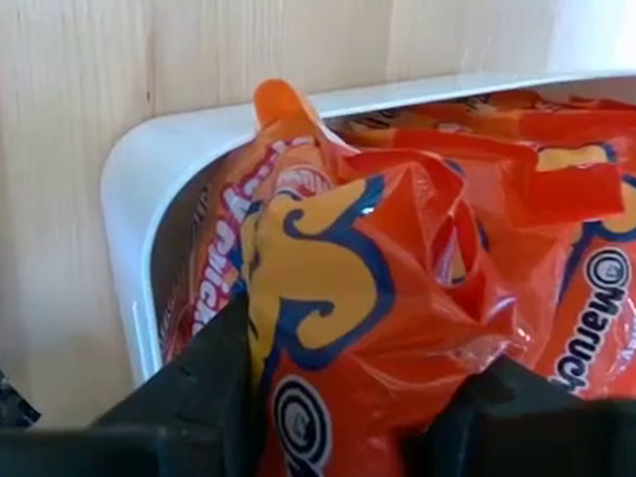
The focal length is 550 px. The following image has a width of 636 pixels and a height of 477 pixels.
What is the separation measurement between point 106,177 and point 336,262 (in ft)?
0.34

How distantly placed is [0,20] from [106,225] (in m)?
0.06

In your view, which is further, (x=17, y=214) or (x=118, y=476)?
(x=17, y=214)

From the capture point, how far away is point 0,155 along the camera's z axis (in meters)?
0.14

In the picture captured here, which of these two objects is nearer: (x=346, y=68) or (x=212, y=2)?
(x=212, y=2)

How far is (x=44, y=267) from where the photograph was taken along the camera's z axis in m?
0.16

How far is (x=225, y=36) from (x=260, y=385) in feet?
0.41

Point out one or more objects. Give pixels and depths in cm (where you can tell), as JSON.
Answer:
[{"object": "red-orange Maruchan packet", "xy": [386, 316], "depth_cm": 7.4}, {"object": "white tray", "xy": [126, 215]}]

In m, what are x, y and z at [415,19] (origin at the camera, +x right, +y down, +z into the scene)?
(0.035, -0.081, 0.206)

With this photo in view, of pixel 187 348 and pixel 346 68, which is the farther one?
pixel 346 68

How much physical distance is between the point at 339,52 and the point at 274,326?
0.14m

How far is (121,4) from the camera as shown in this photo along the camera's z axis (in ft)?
0.49

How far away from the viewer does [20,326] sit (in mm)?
162

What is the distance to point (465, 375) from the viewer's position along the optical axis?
0.07 metres

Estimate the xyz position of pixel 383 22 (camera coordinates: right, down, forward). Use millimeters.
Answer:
(23, -78, 199)

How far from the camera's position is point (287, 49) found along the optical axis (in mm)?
182

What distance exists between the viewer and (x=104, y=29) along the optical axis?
0.15 meters

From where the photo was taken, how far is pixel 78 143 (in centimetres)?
15.5
